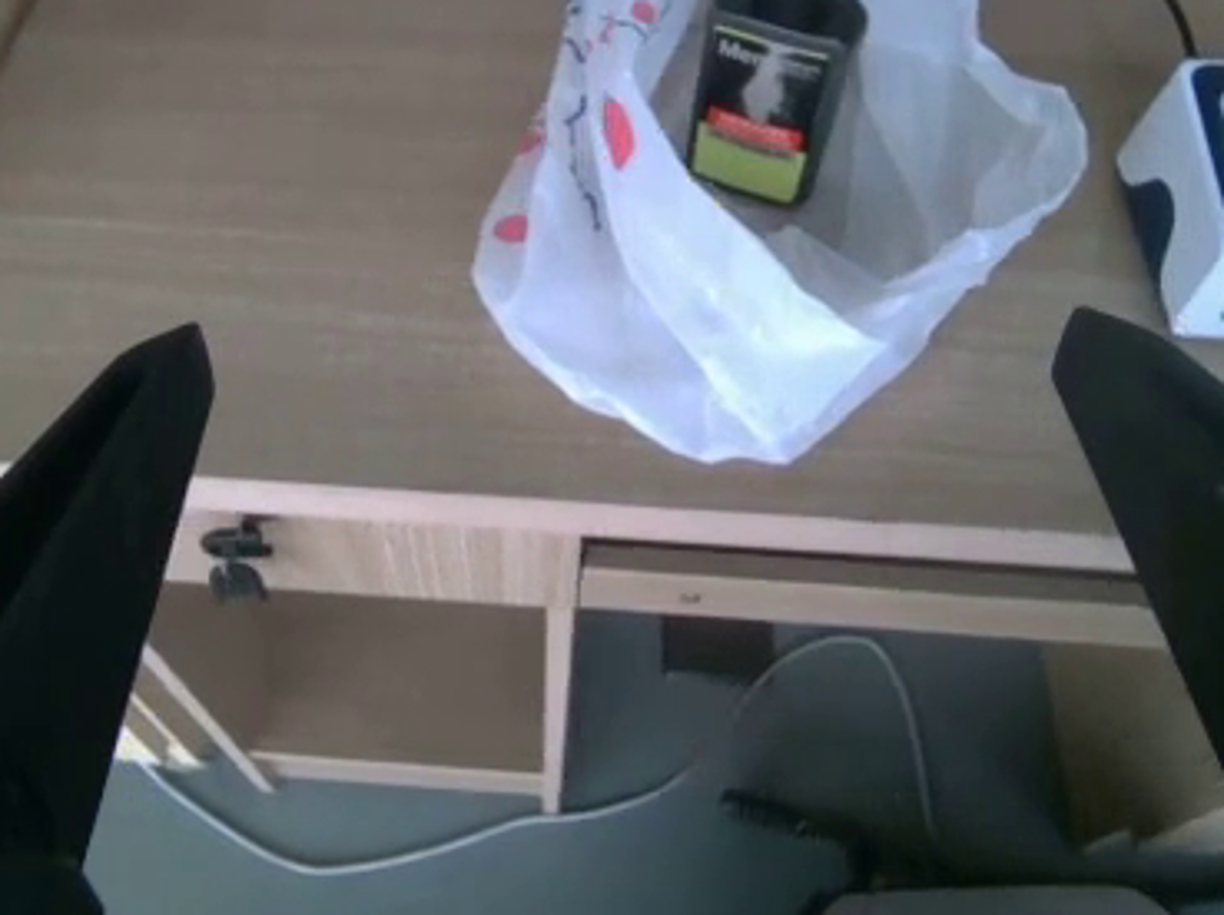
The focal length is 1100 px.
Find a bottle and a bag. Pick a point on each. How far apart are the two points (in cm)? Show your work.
Bottle: at (787, 21), depth ≈ 43.8 cm
Bag: at (721, 319), depth ≈ 39.2 cm
Difference across the image ≈ 12.8 cm
Depth difference = 43.8 - 39.2 = 4.6 cm
Total distance = √(difference across the image² + depth difference²) = √(12.8² + 4.6²) = 13.6 cm
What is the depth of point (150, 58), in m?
0.57
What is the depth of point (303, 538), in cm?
50.0
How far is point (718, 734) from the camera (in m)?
1.08
